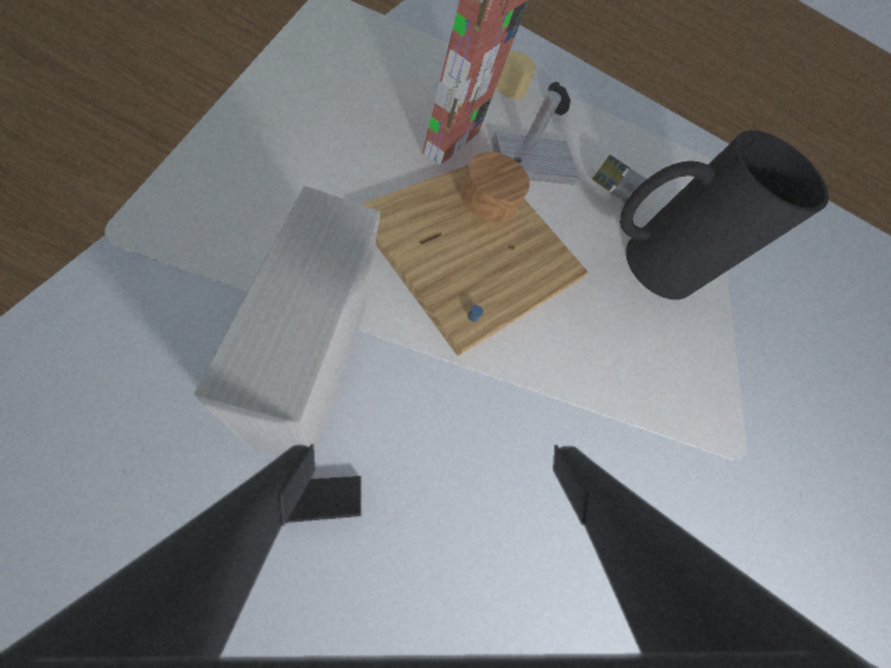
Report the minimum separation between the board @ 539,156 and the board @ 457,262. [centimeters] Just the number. 0.4
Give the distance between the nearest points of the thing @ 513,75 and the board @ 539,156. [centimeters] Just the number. 6.5
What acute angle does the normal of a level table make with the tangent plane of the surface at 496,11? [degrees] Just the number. 0
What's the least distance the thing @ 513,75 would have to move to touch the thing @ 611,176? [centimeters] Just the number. 11.2
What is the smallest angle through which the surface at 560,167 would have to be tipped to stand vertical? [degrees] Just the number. 89
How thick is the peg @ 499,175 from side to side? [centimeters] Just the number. 5.0
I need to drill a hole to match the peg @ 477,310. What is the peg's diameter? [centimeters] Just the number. 0.9
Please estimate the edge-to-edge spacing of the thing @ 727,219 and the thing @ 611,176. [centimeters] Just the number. 2.4
